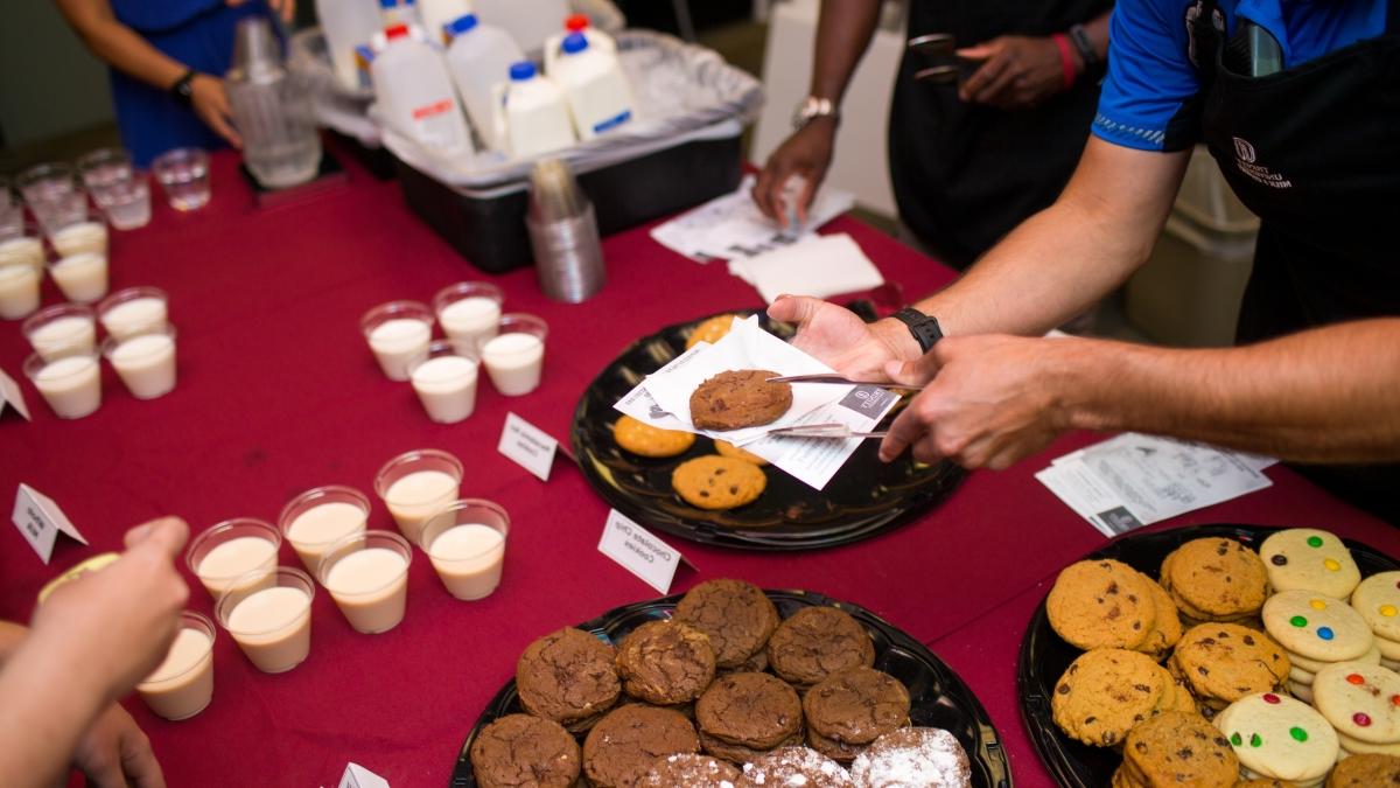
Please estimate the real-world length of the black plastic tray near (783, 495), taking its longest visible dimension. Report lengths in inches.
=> Approx. 15 inches.
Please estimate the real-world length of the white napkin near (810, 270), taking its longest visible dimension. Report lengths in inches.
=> Approx. 7 inches.
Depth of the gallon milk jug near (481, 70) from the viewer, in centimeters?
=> Approx. 189 centimeters.
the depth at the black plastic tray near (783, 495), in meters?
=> Approx. 1.44 meters.
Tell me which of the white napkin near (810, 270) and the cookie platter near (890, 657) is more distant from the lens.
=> The white napkin.
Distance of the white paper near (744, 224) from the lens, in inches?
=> Approx. 76 inches.
